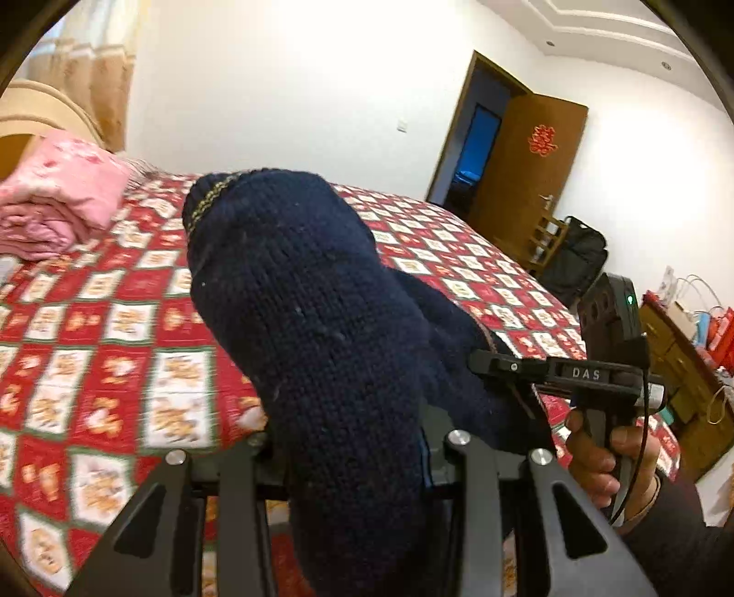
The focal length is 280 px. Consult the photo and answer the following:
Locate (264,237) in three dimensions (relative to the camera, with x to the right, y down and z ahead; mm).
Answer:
(-29, -23, 81)

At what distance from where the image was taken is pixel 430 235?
93.2cm

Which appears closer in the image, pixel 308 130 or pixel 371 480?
pixel 371 480

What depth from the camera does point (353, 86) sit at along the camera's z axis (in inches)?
60.89

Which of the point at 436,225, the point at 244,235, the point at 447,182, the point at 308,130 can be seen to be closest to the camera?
the point at 244,235

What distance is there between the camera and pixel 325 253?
8.3cm

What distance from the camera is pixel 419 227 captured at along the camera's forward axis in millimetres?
982

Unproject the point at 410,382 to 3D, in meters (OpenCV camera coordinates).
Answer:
(0.015, 0.019, 0.077)

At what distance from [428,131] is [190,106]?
6.082 feet

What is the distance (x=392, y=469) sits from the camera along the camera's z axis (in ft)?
0.214

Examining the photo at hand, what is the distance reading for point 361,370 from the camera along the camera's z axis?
0.236ft

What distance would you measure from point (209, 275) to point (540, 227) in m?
2.693

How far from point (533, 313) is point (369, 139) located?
1.848m

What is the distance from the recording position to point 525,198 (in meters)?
2.148

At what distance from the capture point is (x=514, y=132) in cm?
210.5

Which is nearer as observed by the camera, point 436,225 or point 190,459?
point 190,459

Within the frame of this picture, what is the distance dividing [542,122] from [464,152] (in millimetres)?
2080

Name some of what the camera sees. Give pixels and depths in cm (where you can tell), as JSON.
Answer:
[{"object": "folded pink blanket", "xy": [60, 198]}, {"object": "navy knitted garment", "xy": [298, 299], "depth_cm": 7.5}, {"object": "open wooden door", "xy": [528, 175], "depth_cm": 207.5}, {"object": "black bag", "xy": [578, 257], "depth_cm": 168.3}, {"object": "cluttered cabinet", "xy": [679, 368]}]
